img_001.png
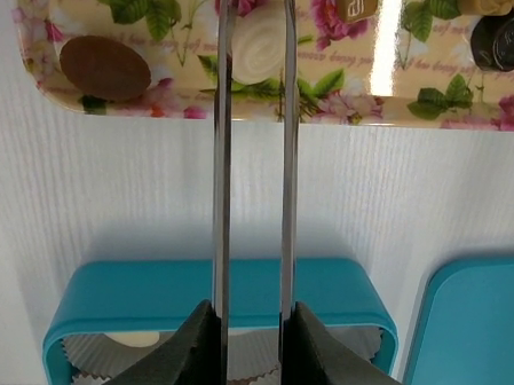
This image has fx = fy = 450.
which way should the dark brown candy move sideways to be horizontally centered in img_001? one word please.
Right.
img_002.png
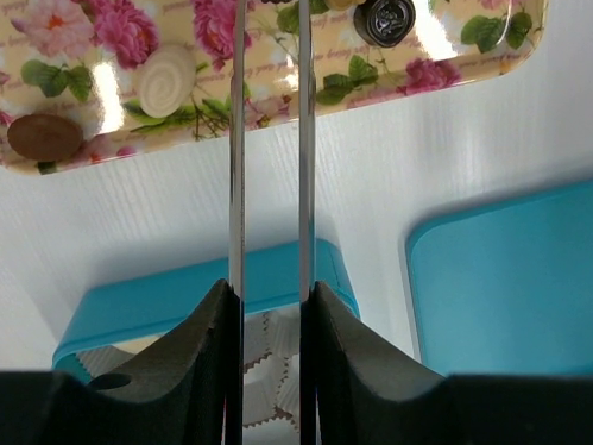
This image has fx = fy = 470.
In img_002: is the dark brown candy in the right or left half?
Left.
